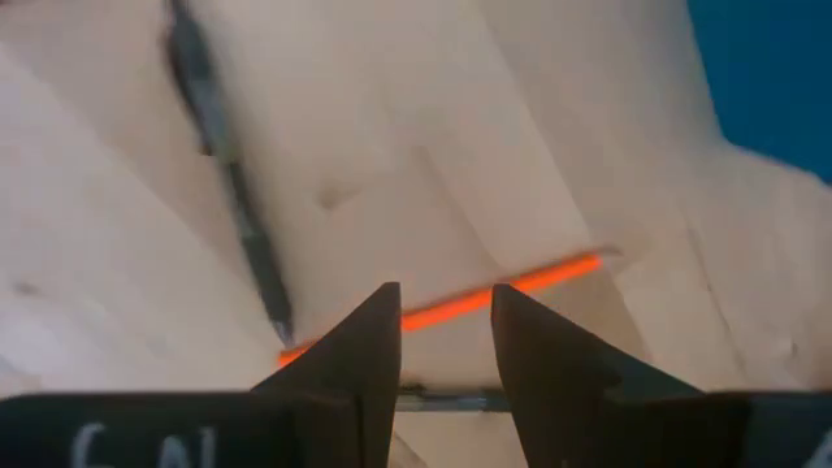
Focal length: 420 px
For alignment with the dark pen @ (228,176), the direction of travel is left.
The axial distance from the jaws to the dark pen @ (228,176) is 6.2 centimeters.
